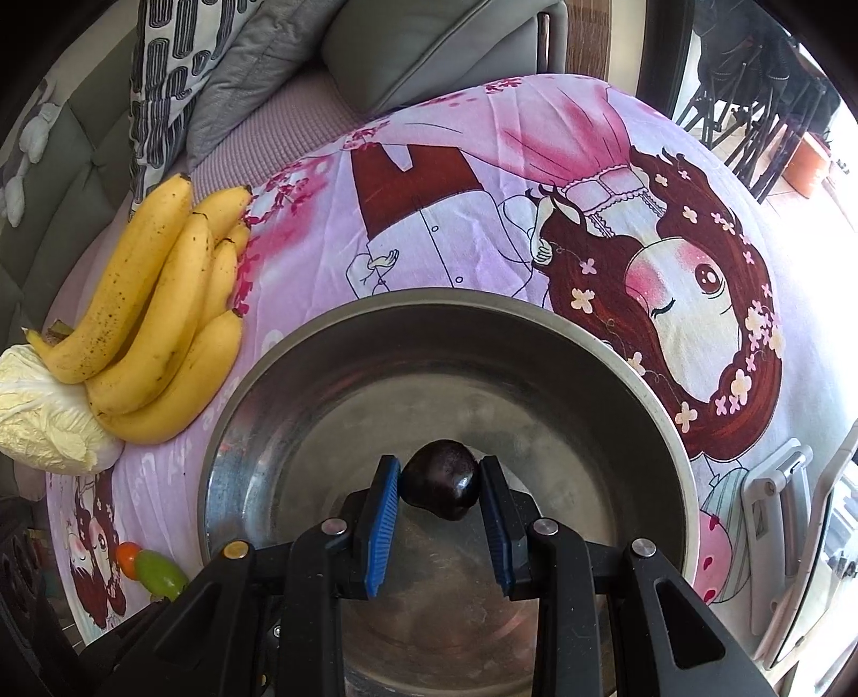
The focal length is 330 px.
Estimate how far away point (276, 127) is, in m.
0.27
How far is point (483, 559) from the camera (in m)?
0.14
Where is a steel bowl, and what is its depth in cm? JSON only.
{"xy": [400, 371], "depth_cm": 15.9}
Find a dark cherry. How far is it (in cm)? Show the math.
Position in the image: (439, 480)
Opposite edges: (429, 510), (458, 441)
Apparent size = sqrt((458 - 429)^2 + (510 - 441)^2) = 75 px
Physical size ≈ 2.8 cm
Distance from the camera = focal length * physical size / apparent size = 330 * 2.8 / 75 = 12.3 cm
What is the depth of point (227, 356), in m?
0.19
